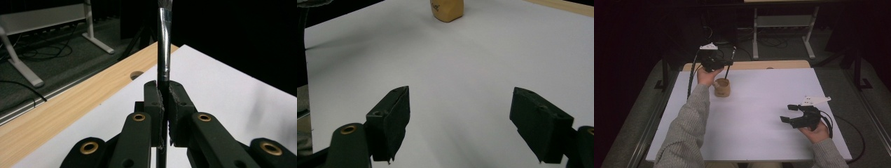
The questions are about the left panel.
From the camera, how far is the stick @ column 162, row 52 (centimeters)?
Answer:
9 cm
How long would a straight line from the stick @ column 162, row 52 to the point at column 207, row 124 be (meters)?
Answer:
0.05 m
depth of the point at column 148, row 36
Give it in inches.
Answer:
67 in
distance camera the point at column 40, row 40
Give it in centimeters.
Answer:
165 cm
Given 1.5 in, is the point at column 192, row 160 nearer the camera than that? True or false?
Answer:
false
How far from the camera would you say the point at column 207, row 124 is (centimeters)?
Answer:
7 cm
